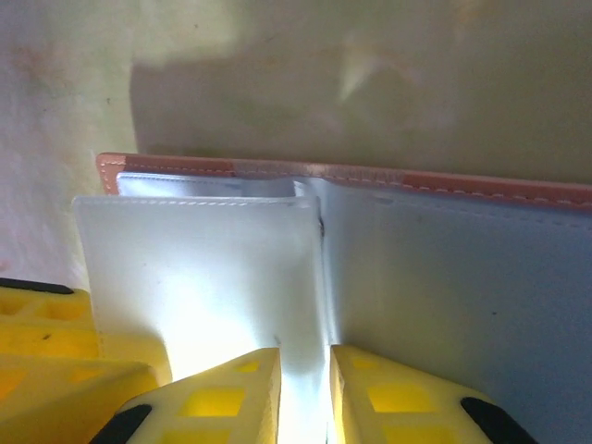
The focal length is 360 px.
Prompt: Along the viewing direction, how far away is the card holder @ [444, 278]?
Response: The card holder @ [444, 278] has a depth from the camera of 71 millimetres.

Prompt: how far away is the surface at [74, 89] from the camera in this shot
Response: The camera depth at the surface at [74, 89] is 133 millimetres.

Prompt: Which is nearer in depth, the surface at [24, 41] or the surface at [553, 399]?
Response: Out of the surface at [24, 41] and the surface at [553, 399], closest to the camera is the surface at [553, 399].

